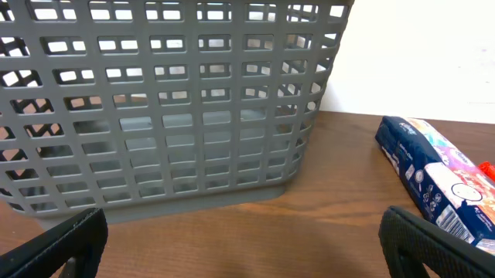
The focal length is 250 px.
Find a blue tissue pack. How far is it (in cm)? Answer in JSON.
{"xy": [451, 189], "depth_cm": 28.6}
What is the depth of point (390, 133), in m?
0.43
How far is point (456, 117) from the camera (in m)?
0.58
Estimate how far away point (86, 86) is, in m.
0.19
